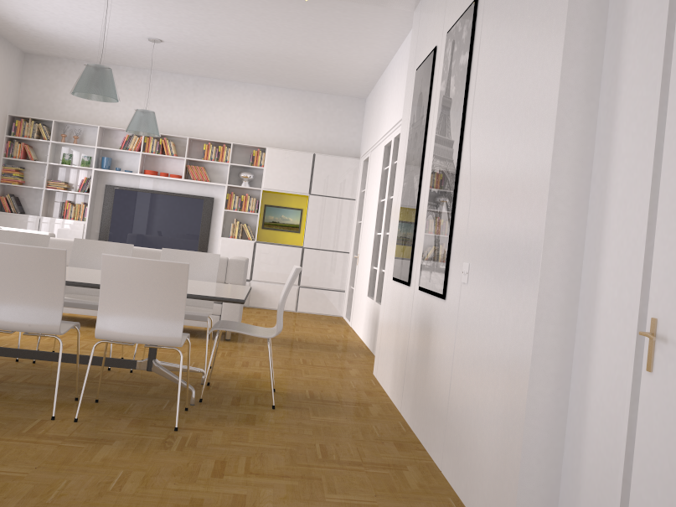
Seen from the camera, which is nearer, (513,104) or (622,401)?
(622,401)

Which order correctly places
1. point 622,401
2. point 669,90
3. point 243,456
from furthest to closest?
point 243,456 > point 622,401 > point 669,90

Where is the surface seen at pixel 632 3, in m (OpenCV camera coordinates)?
(1.06, -0.89, 2.60)

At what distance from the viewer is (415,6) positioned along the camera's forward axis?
655 cm

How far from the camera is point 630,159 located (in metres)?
2.51

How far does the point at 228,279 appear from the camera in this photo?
7.64 meters

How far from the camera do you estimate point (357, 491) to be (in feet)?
11.5

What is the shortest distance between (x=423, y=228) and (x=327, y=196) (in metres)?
6.46

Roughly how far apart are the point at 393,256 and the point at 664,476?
4323 mm

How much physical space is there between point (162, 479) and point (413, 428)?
189 cm

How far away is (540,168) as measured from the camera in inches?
114

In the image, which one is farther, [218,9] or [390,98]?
[390,98]

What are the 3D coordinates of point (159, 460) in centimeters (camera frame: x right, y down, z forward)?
(-85, 99, 363)

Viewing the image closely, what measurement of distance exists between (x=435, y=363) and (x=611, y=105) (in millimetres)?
2093

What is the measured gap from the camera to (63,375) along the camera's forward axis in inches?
207

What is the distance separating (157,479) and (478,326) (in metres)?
1.61

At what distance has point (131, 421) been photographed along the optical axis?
4272 millimetres

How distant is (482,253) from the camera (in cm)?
362

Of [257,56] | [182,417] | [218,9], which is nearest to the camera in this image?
[182,417]

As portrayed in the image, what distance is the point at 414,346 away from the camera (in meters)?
5.03

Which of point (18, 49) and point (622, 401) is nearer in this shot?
point (622, 401)

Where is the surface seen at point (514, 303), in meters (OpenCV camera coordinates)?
(0.73, 0.21, 3.06)

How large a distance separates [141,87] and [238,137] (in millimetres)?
1703
